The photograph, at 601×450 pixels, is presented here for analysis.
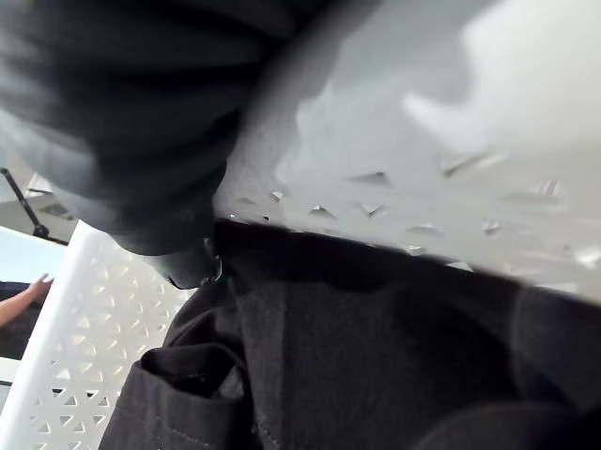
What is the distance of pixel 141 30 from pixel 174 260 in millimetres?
58

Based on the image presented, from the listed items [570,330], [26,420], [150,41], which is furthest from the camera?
[26,420]

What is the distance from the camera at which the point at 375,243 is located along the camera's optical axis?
0.077m

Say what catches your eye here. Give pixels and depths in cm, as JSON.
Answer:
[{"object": "dark cover", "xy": [141, 141], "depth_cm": 4.8}, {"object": "black garment", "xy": [375, 347], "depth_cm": 6.7}]

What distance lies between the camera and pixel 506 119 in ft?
0.126

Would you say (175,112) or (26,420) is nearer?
(175,112)

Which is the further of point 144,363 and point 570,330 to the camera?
point 144,363

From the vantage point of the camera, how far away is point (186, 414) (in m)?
0.081

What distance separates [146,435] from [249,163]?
0.290 feet

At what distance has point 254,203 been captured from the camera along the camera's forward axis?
0.081 m

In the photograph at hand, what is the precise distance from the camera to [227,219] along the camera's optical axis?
9.7 centimetres

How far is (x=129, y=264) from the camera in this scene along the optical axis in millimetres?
151

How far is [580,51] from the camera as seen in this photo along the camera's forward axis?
0.103 feet

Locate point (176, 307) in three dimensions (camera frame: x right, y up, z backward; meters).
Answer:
(-0.068, -0.042, -0.165)

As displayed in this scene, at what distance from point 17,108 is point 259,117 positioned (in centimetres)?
3.8

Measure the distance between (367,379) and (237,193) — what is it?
0.057m

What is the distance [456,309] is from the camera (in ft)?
0.223

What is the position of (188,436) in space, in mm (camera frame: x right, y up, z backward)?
(-29, -56, -78)
